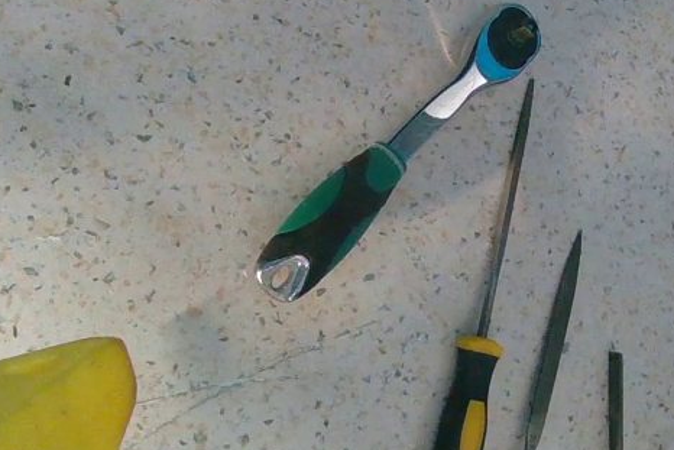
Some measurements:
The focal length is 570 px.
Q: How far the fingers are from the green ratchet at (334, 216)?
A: 3.9 inches
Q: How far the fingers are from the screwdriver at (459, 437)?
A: 5.0 inches
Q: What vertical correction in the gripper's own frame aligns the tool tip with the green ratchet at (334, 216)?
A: down: 1.1 inches
